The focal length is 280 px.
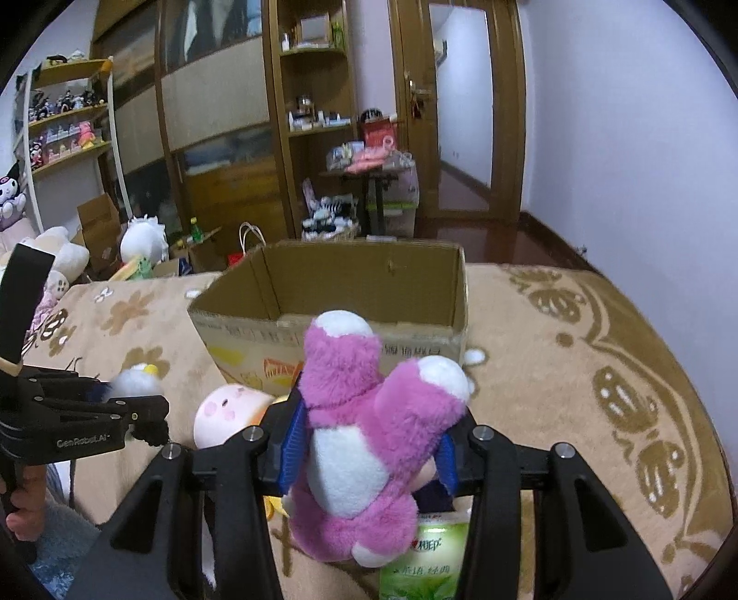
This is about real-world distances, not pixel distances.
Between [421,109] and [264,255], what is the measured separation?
172.8cm

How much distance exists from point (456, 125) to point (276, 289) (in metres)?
1.86

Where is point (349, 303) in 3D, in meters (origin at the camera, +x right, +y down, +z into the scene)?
(-0.023, -0.004, 0.352)

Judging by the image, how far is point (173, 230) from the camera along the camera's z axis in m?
1.47

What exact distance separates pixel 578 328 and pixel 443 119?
1.82m

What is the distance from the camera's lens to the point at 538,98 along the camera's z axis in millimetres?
1261

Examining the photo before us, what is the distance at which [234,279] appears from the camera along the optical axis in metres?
0.29

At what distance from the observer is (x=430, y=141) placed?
1.62 metres

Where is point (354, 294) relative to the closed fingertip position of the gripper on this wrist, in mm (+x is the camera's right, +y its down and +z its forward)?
(-18, -51, 213)

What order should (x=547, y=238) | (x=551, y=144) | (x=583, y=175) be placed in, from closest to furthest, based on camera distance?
(x=583, y=175)
(x=551, y=144)
(x=547, y=238)

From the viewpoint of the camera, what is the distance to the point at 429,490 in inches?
6.42

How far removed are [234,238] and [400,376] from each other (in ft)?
5.35

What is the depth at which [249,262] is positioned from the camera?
31.8 cm

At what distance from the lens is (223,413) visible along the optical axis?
0.19 m

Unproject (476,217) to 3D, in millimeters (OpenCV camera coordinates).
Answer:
(805, -663, 1942)

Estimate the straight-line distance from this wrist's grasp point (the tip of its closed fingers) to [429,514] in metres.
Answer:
0.10

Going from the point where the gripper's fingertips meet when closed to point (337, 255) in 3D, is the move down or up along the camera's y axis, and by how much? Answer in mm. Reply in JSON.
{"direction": "up", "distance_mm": 95}

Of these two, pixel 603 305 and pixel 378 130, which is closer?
pixel 603 305

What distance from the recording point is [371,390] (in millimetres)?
93

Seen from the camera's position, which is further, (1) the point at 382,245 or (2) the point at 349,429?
(1) the point at 382,245

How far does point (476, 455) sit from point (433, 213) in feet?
6.74

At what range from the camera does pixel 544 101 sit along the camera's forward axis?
48.06 inches

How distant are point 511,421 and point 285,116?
138.5 centimetres

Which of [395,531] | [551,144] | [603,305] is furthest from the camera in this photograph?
[551,144]

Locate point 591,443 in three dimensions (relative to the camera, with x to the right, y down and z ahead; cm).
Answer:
(20.8, 12.8, 18.1)

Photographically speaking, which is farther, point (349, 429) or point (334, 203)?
point (334, 203)

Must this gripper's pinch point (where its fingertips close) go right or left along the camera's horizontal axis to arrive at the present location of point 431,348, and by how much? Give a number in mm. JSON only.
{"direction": "right", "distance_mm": 39}
